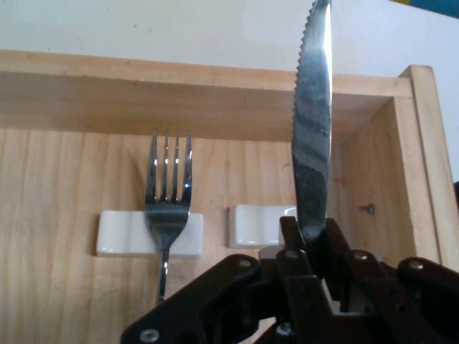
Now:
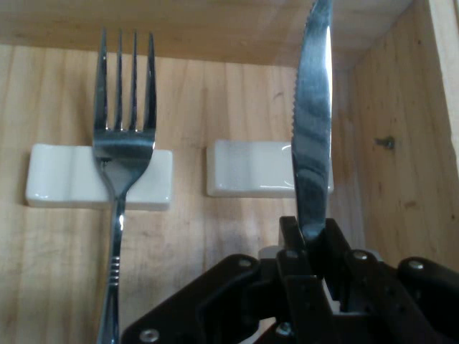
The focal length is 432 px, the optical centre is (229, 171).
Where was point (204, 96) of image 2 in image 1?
[227, 168]
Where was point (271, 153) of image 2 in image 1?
[279, 215]
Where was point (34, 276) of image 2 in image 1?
[100, 310]
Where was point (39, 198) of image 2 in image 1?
[106, 251]
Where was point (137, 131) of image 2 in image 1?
[177, 201]
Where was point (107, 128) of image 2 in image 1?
[155, 199]
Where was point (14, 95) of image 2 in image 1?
[86, 171]
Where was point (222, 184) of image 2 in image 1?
[241, 239]
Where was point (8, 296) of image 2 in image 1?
[82, 325]
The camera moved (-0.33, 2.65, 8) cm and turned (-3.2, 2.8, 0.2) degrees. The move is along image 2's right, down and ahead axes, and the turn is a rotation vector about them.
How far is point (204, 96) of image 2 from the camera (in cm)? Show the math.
Match in image 1: (227, 168)
Lens distortion: small
With the camera's turn undone = (227, 168) rotated by (3.2, -2.8, -0.2) degrees = (206, 144)
Shift in y = 144 - 96 = 48 px
Pixels from centre = 144 - 171 = -27 px
Depth = (focal length * move down - pixels from centre * move ahead) / shift = (432 * 2.65 - (-27) * 8) / 48 = (1144.8 - (-216)) / 48 = 1360.8 / 48 = 28.3 cm
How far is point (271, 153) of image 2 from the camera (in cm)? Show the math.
Match in image 1: (279, 215)
Lens distortion: small
With the camera's turn undone = (279, 215) rotated by (3.2, -2.8, -0.2) degrees = (258, 190)
Shift in y = 190 - 153 = 37 px
Pixels from centre = 190 - 171 = 19 px
Depth = (focal length * move down - pixels from centre * move ahead) / shift = (432 * 2.65 - 19 * 8) / 37 = (1144.8 - 152) / 37 = 992.8 / 37 = 26.8 cm
